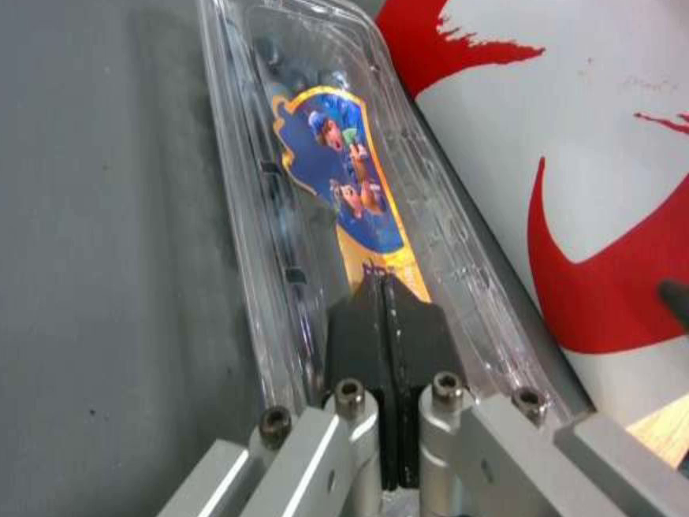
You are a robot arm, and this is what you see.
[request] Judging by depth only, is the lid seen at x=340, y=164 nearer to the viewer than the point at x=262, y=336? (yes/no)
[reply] no
